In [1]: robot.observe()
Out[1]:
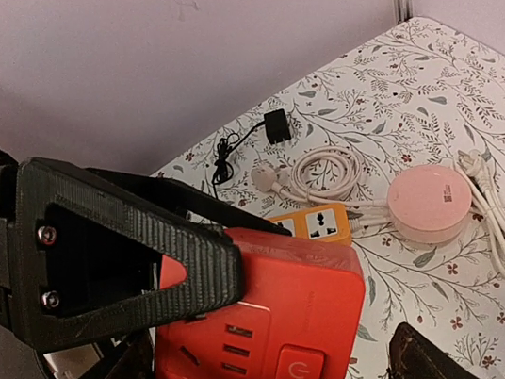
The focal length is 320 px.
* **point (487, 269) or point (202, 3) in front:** point (487, 269)
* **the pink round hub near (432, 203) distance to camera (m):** 0.318
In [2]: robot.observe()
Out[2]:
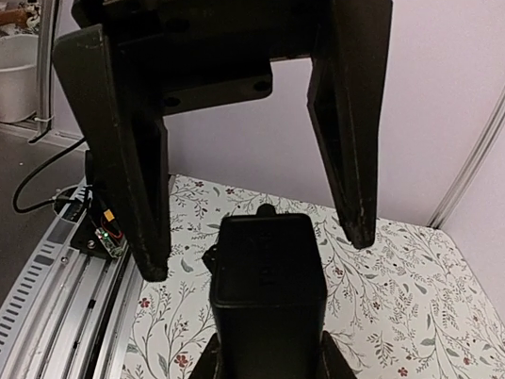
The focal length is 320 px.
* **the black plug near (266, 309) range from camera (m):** 0.064
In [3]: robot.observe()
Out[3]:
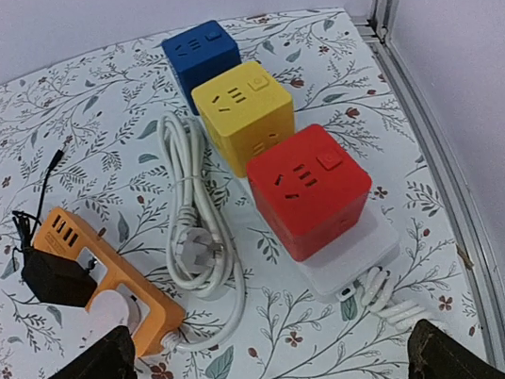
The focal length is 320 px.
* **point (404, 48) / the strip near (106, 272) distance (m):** 0.469
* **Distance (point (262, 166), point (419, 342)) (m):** 0.136
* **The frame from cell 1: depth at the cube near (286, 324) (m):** 0.080
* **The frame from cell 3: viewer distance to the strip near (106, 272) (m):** 0.230
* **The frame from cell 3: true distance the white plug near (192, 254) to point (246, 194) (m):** 0.080
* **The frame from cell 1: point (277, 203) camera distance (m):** 0.439
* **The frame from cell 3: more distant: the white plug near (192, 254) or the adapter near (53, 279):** white plug
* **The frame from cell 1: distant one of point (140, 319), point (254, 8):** point (254, 8)
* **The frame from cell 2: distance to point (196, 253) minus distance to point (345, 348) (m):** 0.083
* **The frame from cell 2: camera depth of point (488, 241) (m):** 0.606
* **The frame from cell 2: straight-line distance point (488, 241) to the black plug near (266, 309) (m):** 0.777
